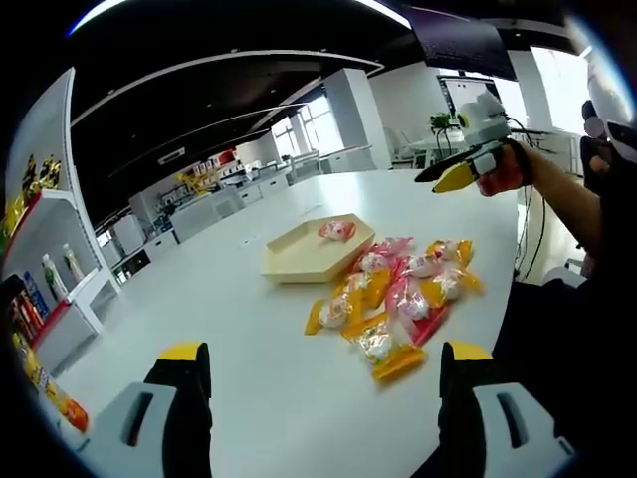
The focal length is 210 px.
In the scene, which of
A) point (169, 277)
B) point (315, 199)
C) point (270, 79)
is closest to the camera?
point (169, 277)

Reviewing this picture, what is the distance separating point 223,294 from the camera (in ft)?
1.178

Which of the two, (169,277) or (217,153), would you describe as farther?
(217,153)

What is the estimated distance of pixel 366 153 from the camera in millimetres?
3654

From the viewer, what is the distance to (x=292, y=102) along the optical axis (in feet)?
15.684

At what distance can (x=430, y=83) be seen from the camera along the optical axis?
120.44 inches

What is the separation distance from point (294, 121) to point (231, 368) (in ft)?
20.456

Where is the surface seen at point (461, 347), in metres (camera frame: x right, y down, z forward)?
(0.070, 0.053, 0.080)

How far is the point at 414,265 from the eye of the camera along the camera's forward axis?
0.816ft

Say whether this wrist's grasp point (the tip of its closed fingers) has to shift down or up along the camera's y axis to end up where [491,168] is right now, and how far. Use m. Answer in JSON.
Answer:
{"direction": "up", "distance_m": 0.143}

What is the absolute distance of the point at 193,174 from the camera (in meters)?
5.550

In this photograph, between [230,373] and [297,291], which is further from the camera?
[297,291]

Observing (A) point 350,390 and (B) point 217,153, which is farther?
(B) point 217,153

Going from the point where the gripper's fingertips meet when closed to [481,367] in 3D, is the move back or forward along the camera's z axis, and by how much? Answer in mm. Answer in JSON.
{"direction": "back", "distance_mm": 65}

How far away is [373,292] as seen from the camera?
240mm

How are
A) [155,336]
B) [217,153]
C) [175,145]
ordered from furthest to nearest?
[217,153]
[175,145]
[155,336]

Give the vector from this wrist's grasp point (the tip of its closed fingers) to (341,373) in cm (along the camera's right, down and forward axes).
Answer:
(1.9, 7.3, 4.4)

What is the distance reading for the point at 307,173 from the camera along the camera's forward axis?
2935 mm

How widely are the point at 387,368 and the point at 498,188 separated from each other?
30.6 centimetres

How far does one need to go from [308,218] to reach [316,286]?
323 millimetres

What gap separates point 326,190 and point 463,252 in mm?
678

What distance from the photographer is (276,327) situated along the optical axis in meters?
0.249

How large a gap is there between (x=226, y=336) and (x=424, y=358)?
25.2cm

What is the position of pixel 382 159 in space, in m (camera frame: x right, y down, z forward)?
(1.171, -1.667, 3.900)

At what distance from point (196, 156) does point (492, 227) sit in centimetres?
714.9

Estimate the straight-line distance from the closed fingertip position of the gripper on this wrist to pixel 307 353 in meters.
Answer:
0.104

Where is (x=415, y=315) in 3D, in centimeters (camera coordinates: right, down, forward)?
(8.8, 7.1, 18.2)
